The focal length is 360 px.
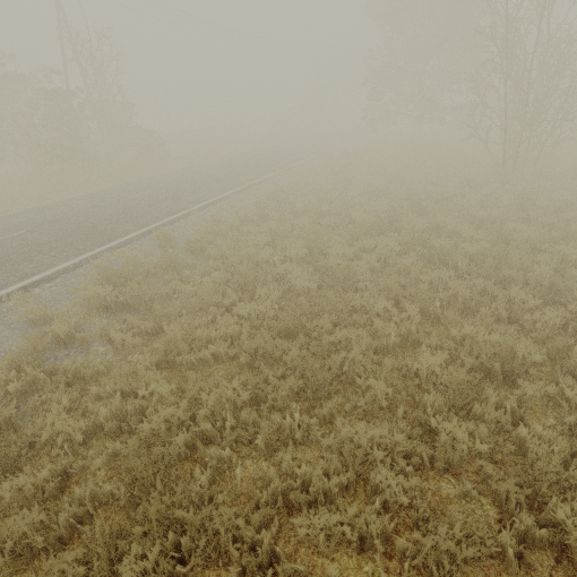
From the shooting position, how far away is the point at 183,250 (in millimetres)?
10258

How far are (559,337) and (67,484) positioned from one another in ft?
23.4

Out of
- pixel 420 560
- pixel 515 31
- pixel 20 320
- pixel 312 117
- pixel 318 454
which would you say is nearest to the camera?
pixel 420 560

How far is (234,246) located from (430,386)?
6.68 metres

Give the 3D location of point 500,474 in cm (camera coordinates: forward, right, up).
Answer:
(374, 223, -194)

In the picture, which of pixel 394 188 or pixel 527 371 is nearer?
pixel 527 371

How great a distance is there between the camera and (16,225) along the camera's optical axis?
42.2 feet

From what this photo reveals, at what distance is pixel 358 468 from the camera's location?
401 centimetres

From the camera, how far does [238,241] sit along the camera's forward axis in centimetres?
1061

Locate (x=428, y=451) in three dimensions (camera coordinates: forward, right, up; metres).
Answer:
(4.07, 1.58, -1.83)

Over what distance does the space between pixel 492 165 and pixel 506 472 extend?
18935 millimetres

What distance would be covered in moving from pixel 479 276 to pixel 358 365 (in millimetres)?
3867

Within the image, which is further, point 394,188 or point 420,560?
point 394,188

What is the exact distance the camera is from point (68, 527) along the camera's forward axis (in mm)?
3810

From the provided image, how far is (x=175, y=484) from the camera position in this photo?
394 centimetres

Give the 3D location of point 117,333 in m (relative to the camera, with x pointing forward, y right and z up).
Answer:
(6.09, -2.74, -0.70)

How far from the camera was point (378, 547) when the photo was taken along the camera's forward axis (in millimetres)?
3163

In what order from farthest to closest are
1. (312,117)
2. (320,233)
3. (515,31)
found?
(312,117), (515,31), (320,233)

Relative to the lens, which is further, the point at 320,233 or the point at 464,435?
the point at 320,233

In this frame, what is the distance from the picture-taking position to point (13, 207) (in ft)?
54.6

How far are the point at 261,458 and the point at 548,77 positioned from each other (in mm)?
19481

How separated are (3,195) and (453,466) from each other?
68.2 ft
